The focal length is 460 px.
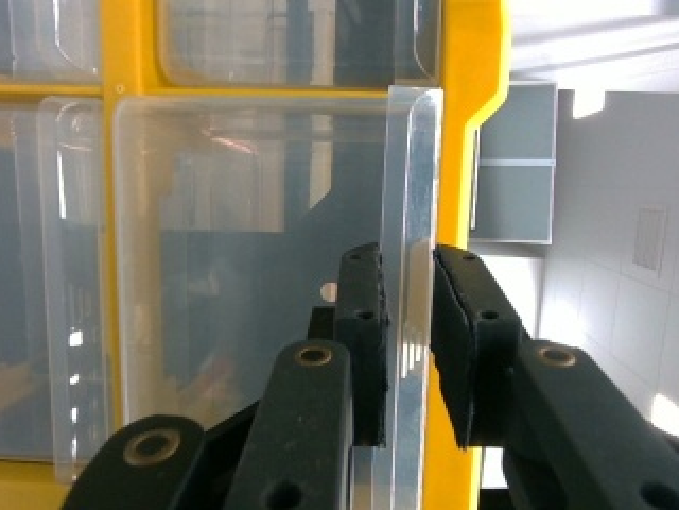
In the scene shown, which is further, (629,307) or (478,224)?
(629,307)

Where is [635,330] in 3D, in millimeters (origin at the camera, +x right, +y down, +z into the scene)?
(1397, 355, 2081)

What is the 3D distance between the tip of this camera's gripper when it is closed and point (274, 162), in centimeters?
4.3

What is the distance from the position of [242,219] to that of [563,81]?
203.3 centimetres

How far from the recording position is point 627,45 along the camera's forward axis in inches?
54.55

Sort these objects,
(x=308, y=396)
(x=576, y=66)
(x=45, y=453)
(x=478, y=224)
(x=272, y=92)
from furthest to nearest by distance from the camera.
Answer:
1. (x=478, y=224)
2. (x=576, y=66)
3. (x=45, y=453)
4. (x=272, y=92)
5. (x=308, y=396)

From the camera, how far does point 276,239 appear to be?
0.119m

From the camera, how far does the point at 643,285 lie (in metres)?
1.995

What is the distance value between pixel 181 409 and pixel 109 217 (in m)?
0.055

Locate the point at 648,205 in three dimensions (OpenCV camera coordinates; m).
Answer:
(1.347, -0.218, 1.919)

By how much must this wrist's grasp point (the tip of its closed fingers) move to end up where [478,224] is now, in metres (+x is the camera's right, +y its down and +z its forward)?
(0.563, -0.135, 1.772)

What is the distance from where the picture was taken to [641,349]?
80.88 inches

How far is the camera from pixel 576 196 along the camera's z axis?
2.306 metres

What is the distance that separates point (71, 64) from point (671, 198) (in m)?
2.222

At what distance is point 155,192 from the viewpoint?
4.59 inches

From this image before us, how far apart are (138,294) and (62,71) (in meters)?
0.070

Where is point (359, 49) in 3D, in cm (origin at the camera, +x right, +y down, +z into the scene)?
(0.5, -4.7, 10.6)

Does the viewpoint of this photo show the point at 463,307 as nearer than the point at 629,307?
Yes

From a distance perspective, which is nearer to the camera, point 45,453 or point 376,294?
point 376,294

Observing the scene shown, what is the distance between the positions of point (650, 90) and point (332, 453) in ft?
7.198

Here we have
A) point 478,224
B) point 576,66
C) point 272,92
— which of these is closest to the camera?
point 272,92

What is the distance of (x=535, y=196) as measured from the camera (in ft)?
6.103

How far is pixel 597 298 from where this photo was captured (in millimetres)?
2276

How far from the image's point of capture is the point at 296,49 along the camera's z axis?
0.109 metres

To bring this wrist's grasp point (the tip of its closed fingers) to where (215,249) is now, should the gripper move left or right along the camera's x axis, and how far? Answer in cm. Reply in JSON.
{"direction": "left", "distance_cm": 4.7}

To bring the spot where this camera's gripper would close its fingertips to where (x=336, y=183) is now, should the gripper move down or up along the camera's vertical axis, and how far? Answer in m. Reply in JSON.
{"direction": "up", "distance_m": 0.024}

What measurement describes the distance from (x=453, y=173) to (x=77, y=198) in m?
0.093
